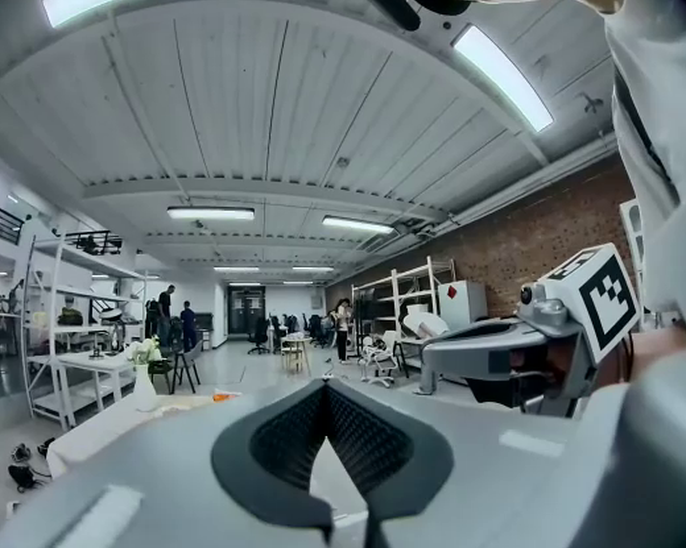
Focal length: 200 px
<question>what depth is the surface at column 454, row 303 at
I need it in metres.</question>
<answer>About 2.82 meters.</answer>
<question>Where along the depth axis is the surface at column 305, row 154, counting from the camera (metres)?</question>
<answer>About 2.08 meters.</answer>
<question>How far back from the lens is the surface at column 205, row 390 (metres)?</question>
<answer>About 2.43 meters.</answer>
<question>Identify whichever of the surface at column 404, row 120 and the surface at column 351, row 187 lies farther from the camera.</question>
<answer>The surface at column 351, row 187.</answer>
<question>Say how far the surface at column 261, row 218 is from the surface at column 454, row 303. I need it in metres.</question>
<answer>About 3.54 meters.</answer>
